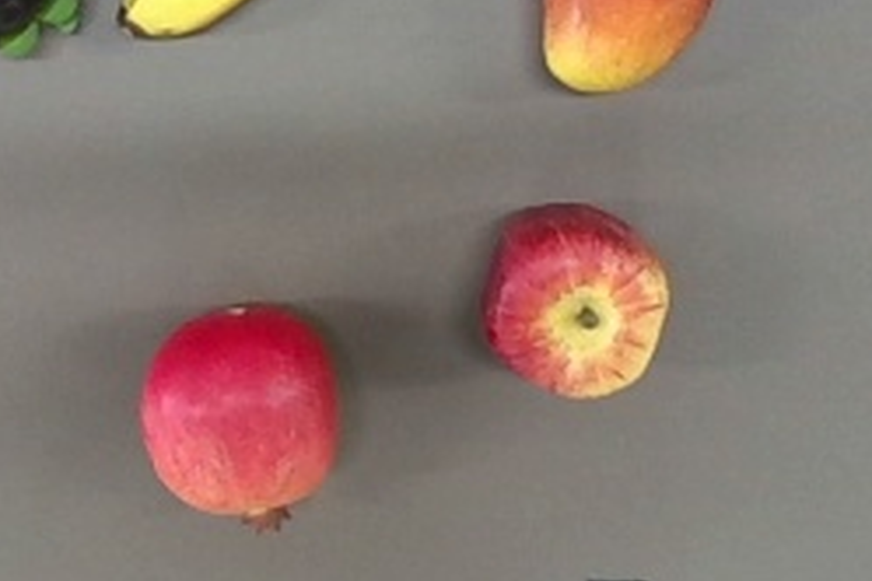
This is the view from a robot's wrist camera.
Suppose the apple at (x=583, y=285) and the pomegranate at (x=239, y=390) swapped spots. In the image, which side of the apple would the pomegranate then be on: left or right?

right

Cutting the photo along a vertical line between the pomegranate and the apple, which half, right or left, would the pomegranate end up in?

left

